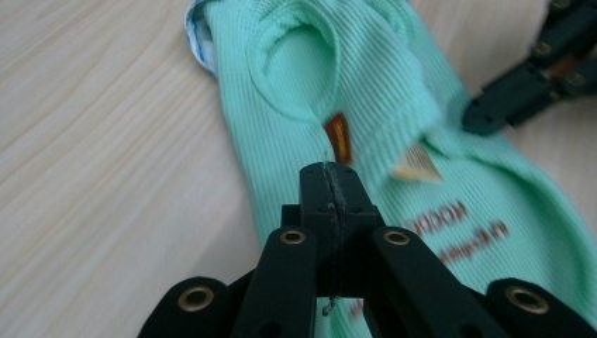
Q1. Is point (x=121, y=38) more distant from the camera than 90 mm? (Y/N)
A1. Y

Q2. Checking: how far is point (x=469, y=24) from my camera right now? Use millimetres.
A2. About 219 mm from the camera.

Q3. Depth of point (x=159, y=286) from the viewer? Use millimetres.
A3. 132 mm from the camera.

